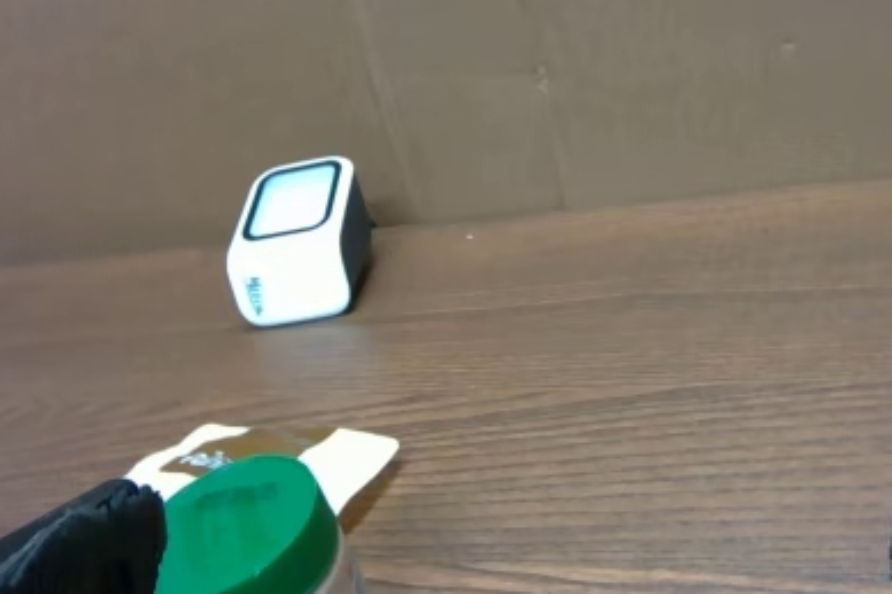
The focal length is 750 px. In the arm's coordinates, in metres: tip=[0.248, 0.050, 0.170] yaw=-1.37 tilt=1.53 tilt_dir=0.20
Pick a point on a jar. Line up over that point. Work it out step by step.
Jar: at (260, 588)
Where the gripper would land: below the picture
Gap right in the picture ≈ -0.113 m
Gap up in the picture ≈ 0.091 m
Picture right, in the arm's axes = (cos(yaw), sin(yaw)) = (cos(-1.37), sin(-1.37)) = (0.199, -0.980)
Picture up, in the arm's axes = (-sin(yaw), cos(yaw)) = (0.980, 0.199)
Move = gap right * picture right + gap up * picture up = -0.113 * (0.199, -0.980) + 0.091 * (0.980, 0.199) = (0.067, 0.129) m
Target = tip + move = (0.248, 0.050) + (0.067, 0.129) = (0.315, 0.179) m
Distance to move = sqrt(0.067^2 + 0.129^2) = 0.145 m
Lined up before the move (within 0.02 m)? 0.145 >= 0.02, so no
